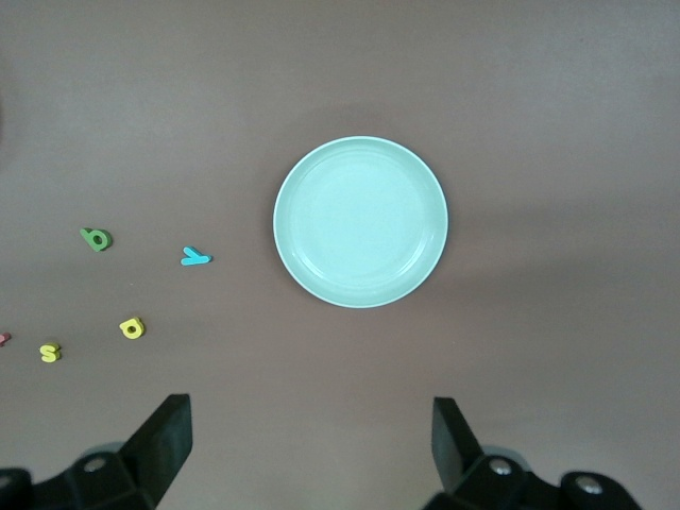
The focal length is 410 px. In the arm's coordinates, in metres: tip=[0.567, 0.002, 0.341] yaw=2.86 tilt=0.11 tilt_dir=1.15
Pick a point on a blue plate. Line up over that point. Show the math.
Blue plate: at (362, 218)
Where the gripper would land: (335, 243)
Gap right in the image ≈ 0.033 m
Gap up in the image ≈ 0.030 m
Image right, in the arm's axes = (cos(yaw), sin(yaw)) = (cos(2.86), sin(2.86)) = (-0.961, 0.278)
Image up, in the arm's axes = (-sin(yaw), cos(yaw)) = (-0.278, -0.961)
Move = gap right × image right + gap up × image up = 0.033 × (-0.961, 0.278) + 0.030 × (-0.278, -0.961) = (-0.040, -0.020) m
Goal = tip + move = (0.567, 0.002) + (-0.040, -0.020) = (0.527, -0.018) m
Distance to move = √((-0.040)² + (-0.020)²) = 0.045 m
Lined up before moving (within 0.02 m)? 0.045 ≥ 0.02, so no
